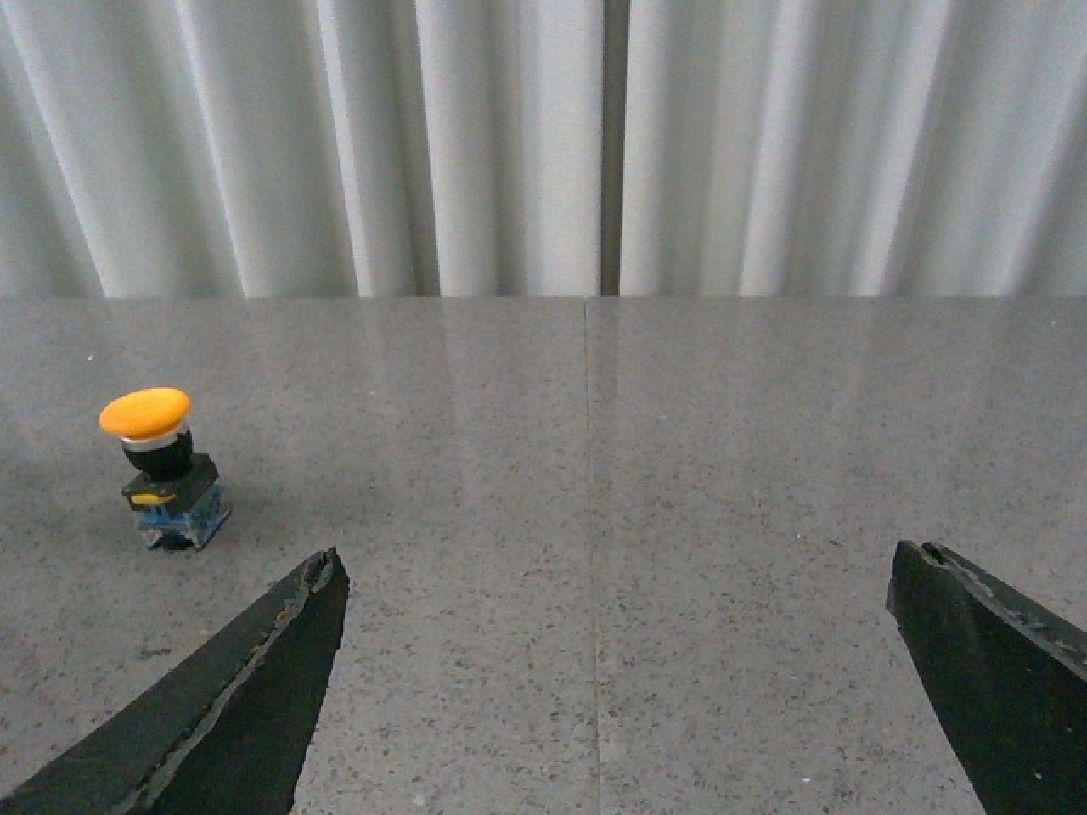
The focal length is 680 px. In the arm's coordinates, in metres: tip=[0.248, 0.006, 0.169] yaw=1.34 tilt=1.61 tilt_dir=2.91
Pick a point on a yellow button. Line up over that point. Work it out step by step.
Yellow button: at (160, 469)
Where the gripper would land: below the image
Gap right in the image ≈ -0.198 m
Gap up in the image ≈ 0.198 m
Image right, in the arm's axes = (cos(yaw), sin(yaw)) = (cos(1.34), sin(1.34)) = (0.229, 0.973)
Image up, in the arm's axes = (-sin(yaw), cos(yaw)) = (-0.973, 0.229)
Move = gap right · image right + gap up · image up = -0.198 · (0.229, 0.973) + 0.198 · (-0.973, 0.229) = (-0.238, -0.147) m
Target = tip + move = (0.248, 0.006) + (-0.238, -0.147) = (0.010, -0.141) m
Length of the move = √((-0.238)² + (-0.147)²) = 0.280 m
Lined up to begin with (within 0.02 m)? 0.280 ≥ 0.02, so no
